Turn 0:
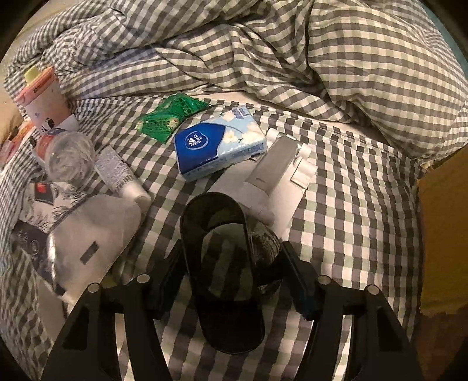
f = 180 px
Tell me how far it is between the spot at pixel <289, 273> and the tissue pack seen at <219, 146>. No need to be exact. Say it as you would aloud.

One hundred millimetres.

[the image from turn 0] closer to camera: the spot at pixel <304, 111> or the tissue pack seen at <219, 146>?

The tissue pack seen at <219, 146>.

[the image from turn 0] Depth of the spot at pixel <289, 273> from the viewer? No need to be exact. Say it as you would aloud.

Eighty-seven millimetres.

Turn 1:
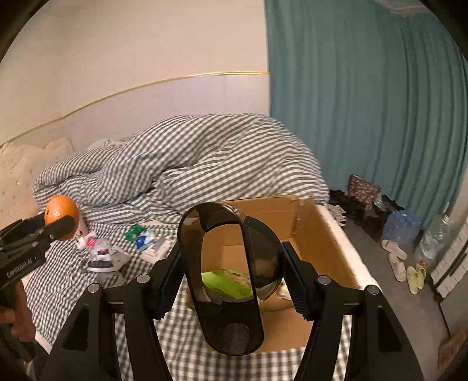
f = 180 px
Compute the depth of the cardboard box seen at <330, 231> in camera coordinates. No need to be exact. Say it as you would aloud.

Three hundred four millimetres.

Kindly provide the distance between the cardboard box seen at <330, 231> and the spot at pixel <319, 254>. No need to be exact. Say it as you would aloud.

Sixty millimetres.

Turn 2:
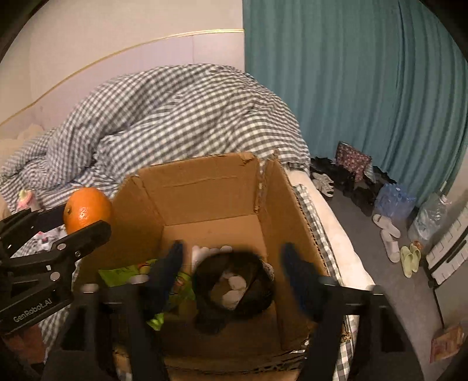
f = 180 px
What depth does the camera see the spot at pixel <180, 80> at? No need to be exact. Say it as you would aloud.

Four hundred one millimetres.

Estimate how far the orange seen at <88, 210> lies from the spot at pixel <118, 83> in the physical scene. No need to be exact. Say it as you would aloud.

Four hundred twenty-two millimetres.

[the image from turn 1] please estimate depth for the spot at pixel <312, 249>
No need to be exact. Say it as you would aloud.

Three hundred sixty-six millimetres.

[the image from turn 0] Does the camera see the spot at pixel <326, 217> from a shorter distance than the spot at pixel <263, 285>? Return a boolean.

False

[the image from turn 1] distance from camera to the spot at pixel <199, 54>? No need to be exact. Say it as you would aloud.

Nine hundred ninety-five millimetres.

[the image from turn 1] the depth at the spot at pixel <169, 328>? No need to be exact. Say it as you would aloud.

Two hundred eighty-nine millimetres.

